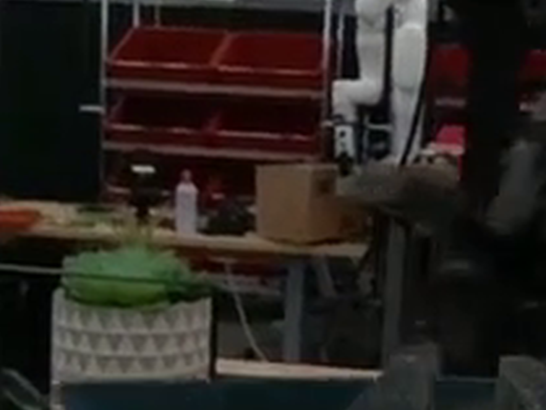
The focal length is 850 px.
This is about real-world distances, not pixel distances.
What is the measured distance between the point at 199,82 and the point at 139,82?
27.4 centimetres

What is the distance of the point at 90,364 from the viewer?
0.696 metres

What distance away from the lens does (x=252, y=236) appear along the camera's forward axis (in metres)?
2.829

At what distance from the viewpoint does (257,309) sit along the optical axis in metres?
3.331

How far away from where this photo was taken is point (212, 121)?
12.468 ft

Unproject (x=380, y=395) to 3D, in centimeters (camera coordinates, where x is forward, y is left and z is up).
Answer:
(9.1, -1.2, -2.1)

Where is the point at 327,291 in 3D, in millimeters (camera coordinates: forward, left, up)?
(2774, -187, -285)

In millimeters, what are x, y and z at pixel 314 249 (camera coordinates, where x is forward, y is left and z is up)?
(2599, -135, -138)

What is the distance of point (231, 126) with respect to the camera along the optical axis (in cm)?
377.4

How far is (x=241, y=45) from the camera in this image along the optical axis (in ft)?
12.950

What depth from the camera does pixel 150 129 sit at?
3.808 meters

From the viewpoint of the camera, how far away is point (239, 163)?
3.685 m

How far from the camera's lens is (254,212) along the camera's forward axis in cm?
309.4
